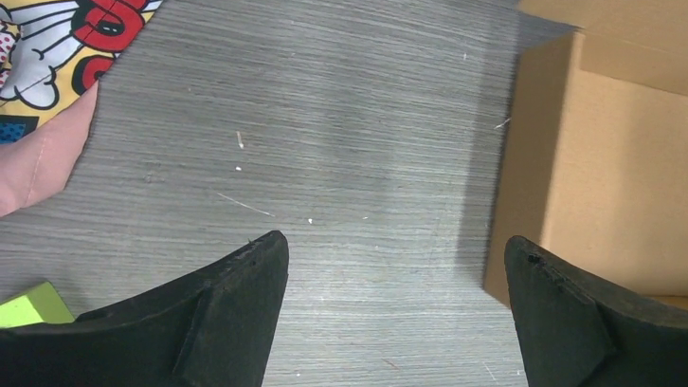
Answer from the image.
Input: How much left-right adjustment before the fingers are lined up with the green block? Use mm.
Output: left: 192
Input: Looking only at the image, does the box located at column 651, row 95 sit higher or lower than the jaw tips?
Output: higher
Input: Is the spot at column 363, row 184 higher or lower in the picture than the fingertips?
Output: higher
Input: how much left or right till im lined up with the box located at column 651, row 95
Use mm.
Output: right: 206
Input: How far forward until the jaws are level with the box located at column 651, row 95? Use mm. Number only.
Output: 192
